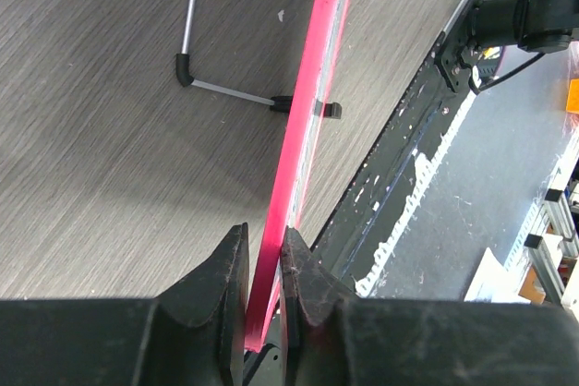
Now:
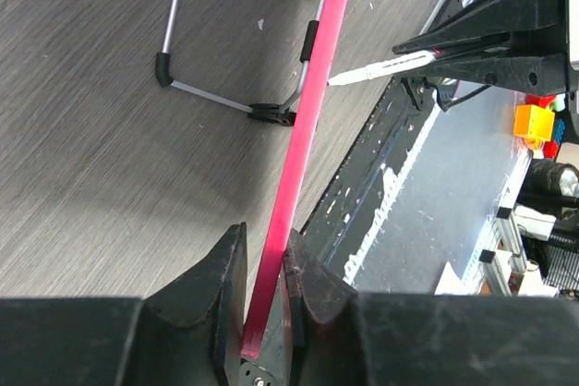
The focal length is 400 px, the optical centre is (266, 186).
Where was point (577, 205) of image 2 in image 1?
out of view
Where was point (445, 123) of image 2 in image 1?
[485, 103]
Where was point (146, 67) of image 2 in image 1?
[166, 68]
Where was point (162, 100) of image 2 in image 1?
[183, 99]
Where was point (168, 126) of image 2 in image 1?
[190, 124]
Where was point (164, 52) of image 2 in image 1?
[183, 52]
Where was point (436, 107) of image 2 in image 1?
[471, 89]
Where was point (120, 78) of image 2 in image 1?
[142, 81]
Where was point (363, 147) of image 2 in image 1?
[392, 133]
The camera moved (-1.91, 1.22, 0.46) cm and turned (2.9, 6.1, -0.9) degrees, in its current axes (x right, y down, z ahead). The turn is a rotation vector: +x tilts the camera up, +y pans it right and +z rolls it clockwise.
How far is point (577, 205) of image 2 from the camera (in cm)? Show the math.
Same point in image 1: out of view, so can't triangulate
Estimated depth: about 303.4 cm
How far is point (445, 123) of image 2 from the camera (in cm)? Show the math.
Same point in image 1: (485, 103)
Lens distortion: small
With the camera's turn undone = (485, 103) rotated by (-2.9, -6.1, 0.9) degrees = (432, 130)
Disparity in x = 432 - 445 = -13 px
Pixels from centre = 432 - 266 = 166 px
Depth = (focal length * move right - pixels from centre * move ahead) / disparity = (400 * (-1.91) - 166 * 0.46) / (-13) = (-764 - 76.36) / (-13) = -840.36 / (-13) = 64.6 cm
